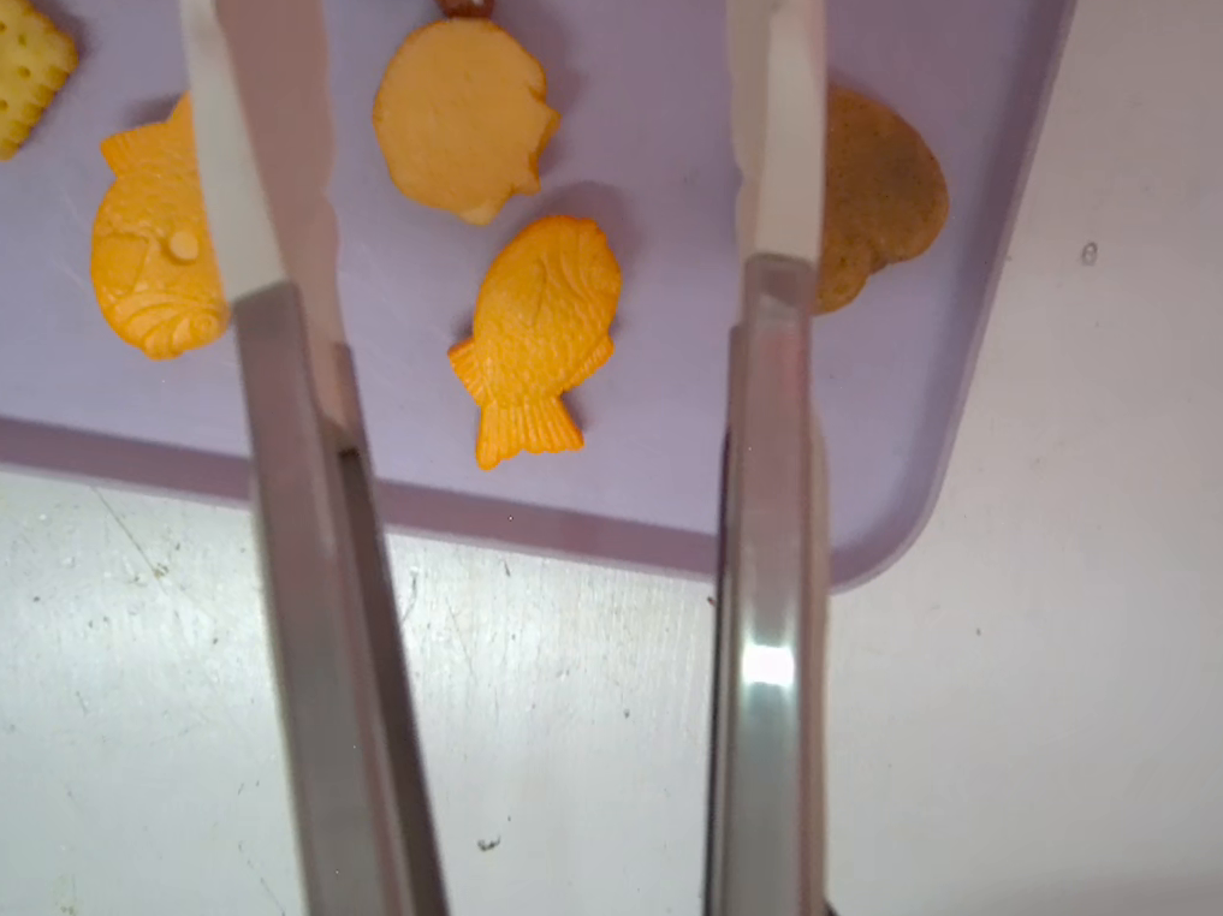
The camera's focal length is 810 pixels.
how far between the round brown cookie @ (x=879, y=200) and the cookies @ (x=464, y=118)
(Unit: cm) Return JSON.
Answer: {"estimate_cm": 10.8}
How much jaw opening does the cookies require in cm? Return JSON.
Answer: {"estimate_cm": 4.0}
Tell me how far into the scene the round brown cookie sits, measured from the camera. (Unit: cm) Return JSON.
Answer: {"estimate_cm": 21.0}
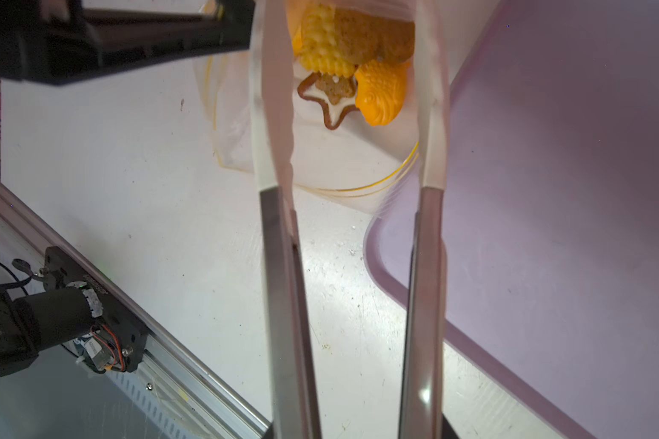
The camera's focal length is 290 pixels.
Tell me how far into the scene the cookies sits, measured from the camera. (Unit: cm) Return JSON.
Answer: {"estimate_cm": 18.3}
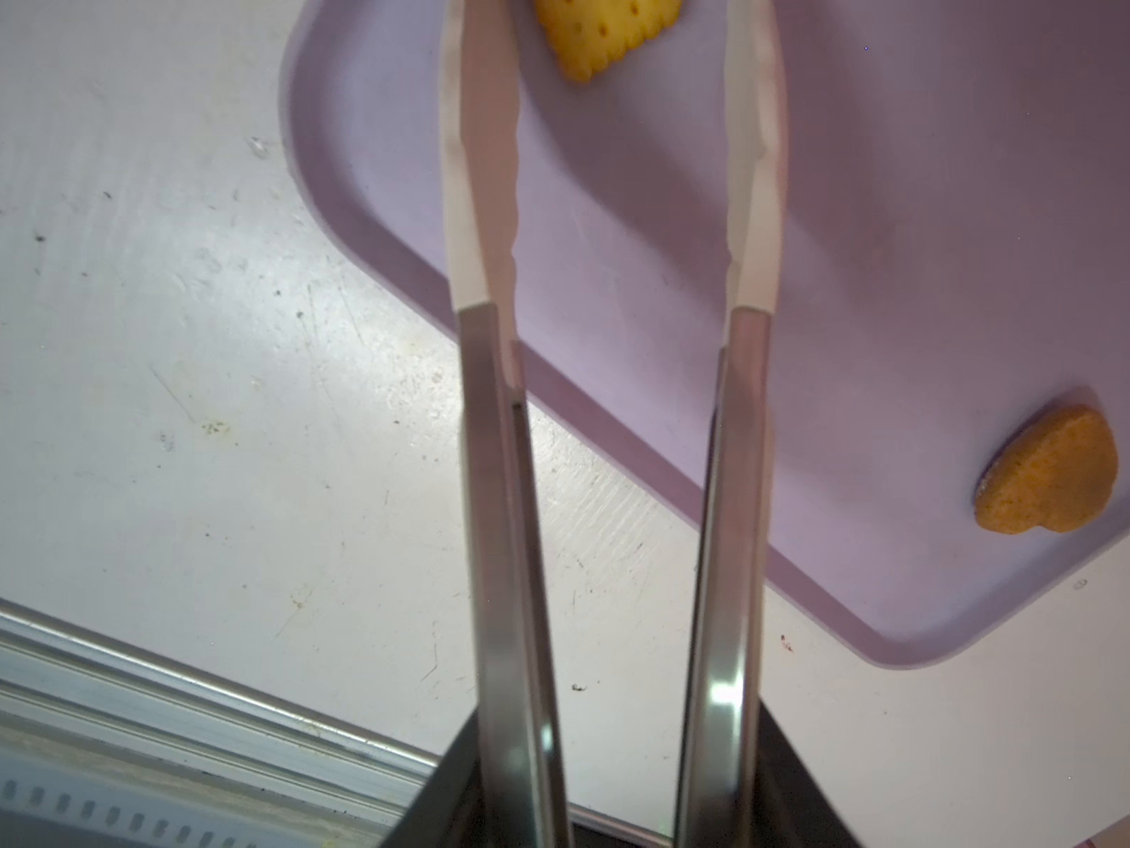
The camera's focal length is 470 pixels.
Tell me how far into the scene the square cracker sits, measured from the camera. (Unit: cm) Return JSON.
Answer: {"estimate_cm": 11.8}
